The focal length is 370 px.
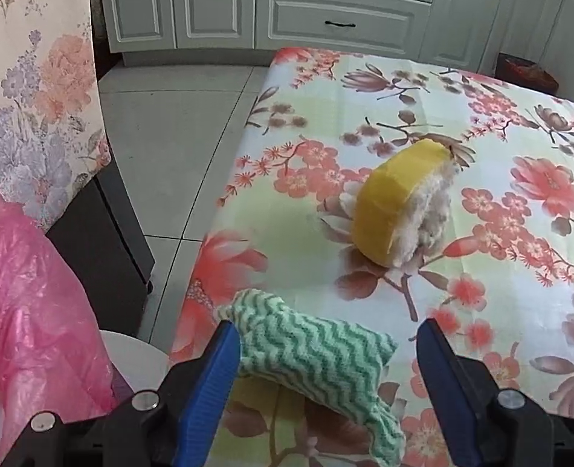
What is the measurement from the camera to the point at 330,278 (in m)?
0.197

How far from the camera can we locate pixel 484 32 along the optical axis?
4.191 ft

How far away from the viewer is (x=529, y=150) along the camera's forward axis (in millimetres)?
281

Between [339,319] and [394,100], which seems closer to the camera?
[339,319]

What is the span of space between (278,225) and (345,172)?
2.59 inches

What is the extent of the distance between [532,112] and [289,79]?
0.264m

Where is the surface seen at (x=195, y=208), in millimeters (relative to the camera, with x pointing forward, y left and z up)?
(1059, 266, 72)

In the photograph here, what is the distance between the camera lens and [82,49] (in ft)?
1.378

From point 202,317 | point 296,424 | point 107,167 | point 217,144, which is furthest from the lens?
point 217,144

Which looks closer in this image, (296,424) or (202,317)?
(296,424)

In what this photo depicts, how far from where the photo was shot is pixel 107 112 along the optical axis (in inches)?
55.42

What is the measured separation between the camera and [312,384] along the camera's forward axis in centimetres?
13.6

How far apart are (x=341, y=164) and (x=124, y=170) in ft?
3.582

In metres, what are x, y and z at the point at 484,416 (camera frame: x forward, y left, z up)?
(0.069, -0.044, -0.042)

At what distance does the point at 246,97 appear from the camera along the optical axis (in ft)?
4.736

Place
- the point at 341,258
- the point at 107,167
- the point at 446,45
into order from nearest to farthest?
the point at 341,258 → the point at 107,167 → the point at 446,45

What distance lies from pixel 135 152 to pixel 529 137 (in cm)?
122.5

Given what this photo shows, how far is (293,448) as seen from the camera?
0.465ft

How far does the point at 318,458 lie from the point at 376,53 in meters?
1.636

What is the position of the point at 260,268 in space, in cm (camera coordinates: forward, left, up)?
(20.0, 1.5, -1.9)

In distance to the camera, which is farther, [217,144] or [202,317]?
[217,144]

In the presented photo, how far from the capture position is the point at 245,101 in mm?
1423

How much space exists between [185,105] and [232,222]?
134.7 centimetres
